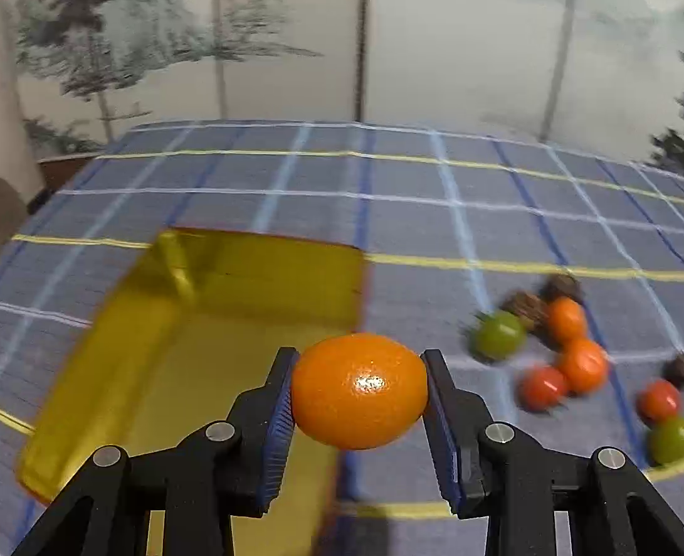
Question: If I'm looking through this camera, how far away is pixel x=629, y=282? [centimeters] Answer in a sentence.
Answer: The camera sees pixel x=629, y=282 at a depth of 33.1 centimeters.

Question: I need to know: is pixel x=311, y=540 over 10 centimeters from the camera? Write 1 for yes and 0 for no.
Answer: 1

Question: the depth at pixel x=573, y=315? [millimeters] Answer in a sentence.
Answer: Pixel x=573, y=315 lies at roughly 259 millimeters from the camera.

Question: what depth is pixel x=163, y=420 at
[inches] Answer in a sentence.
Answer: Relative to the camera, pixel x=163, y=420 sits at a depth of 9.1 inches.

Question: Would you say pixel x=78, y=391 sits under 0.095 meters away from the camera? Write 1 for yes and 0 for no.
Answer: 0

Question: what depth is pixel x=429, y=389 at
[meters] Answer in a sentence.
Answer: The estimated depth of pixel x=429, y=389 from the camera is 0.101 meters.

